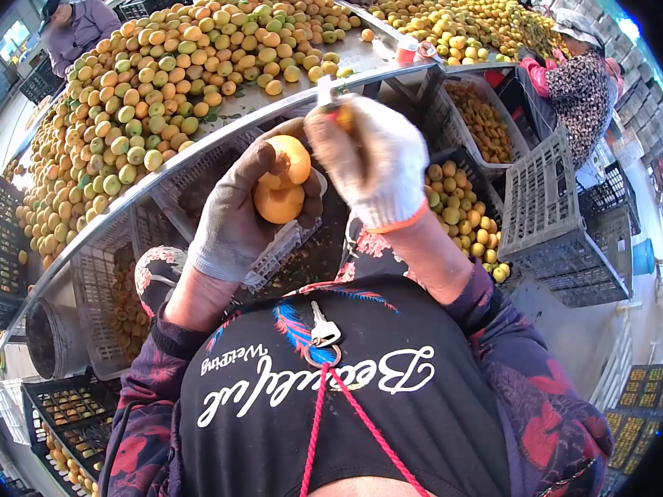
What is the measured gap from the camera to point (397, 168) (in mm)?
183

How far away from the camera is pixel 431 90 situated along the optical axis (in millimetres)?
804

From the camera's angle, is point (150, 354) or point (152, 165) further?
point (152, 165)

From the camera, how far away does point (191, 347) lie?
209 millimetres

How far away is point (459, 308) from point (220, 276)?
0.786ft

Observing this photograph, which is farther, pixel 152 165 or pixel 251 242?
pixel 152 165

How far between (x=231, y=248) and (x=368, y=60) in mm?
685

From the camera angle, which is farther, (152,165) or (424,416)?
(152,165)

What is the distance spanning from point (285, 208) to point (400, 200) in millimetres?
104

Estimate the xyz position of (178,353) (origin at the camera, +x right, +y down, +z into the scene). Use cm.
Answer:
(-15.5, 10.8, 20.9)

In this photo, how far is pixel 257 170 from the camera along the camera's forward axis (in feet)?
0.636

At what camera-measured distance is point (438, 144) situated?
0.907 metres

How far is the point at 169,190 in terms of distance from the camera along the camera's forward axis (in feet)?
2.519

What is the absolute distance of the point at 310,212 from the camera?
23.7 cm

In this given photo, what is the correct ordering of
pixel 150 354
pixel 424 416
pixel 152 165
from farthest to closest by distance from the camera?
pixel 152 165 > pixel 150 354 > pixel 424 416

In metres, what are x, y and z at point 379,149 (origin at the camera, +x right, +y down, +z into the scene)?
(0.036, -0.072, 0.173)

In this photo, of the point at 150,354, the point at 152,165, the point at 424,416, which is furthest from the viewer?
the point at 152,165

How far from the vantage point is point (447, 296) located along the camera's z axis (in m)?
0.238

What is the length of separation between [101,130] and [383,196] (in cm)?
62.5

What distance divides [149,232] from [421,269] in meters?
0.832

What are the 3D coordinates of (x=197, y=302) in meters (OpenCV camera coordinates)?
(-0.128, 0.052, 0.216)

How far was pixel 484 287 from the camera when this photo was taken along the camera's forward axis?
0.764 ft

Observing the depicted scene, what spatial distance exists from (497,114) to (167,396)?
1333mm
